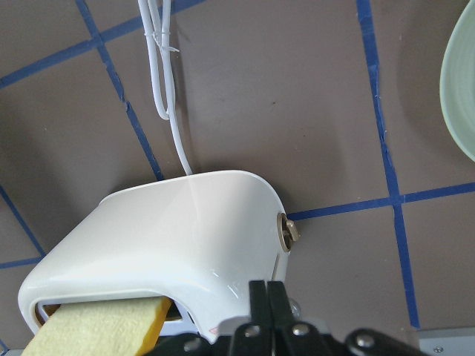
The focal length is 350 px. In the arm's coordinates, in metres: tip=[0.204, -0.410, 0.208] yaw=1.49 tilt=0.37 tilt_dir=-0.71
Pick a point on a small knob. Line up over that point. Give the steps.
Small knob: pixel (291, 229)
Going straight down, the gripper lands at: (296, 153)
Offset right in the image ≈ 0.000 m
Offset up in the image ≈ -0.066 m
Image right, in the arm's axes = (cos(yaw), sin(yaw)) = (cos(1.49), sin(1.49)) = (0.081, 0.997)
Image up, in the arm's axes = (-sin(yaw), cos(yaw)) = (-0.997, 0.081)
Move = offset right * image right + offset up * image up = 0.000 * (0.081, 0.997) + (-0.066) * (-0.997, 0.081) = (0.066, -0.005) m
Target = tip + move = (0.204, -0.410) + (0.066, -0.005) = (0.270, -0.415) m
Distance to move = sqrt(0.066^2 + (-0.005)^2) = 0.066 m
Lined up before moving (within 0.02 m)? 0.066 >= 0.02, so no
